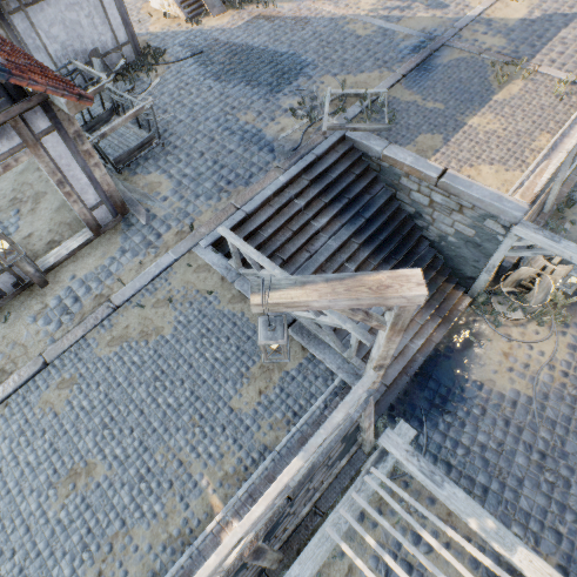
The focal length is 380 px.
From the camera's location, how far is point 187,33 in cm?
1200

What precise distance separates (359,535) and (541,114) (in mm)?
9894

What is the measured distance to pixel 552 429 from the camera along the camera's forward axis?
8.64 metres

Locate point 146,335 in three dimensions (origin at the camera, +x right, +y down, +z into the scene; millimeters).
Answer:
(-2506, 809, 6465)

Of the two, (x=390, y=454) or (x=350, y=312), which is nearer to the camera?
(x=350, y=312)

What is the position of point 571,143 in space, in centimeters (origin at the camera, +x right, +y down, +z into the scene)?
(588, -305, 819)

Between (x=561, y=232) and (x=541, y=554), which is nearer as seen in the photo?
(x=541, y=554)

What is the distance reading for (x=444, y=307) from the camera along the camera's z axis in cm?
975

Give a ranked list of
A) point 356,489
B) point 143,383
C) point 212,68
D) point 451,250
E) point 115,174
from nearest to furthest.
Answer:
point 356,489
point 143,383
point 115,174
point 451,250
point 212,68

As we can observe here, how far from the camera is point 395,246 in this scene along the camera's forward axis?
9374 millimetres

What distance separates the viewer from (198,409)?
5815 millimetres

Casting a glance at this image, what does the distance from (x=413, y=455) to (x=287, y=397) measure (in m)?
1.90

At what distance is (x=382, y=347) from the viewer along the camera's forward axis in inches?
174

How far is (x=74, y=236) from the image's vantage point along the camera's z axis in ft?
24.6

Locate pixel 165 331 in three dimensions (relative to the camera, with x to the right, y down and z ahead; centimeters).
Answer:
(-218, 75, 649)

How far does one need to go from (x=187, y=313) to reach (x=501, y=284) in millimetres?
7458

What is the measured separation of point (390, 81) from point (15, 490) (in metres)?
11.5

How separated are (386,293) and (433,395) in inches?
264

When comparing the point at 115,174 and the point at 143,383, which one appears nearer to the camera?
the point at 143,383

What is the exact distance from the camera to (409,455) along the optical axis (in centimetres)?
561

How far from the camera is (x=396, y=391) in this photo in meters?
8.95

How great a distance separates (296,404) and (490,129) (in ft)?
24.7

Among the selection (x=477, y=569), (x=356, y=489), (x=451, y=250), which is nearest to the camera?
(x=356, y=489)
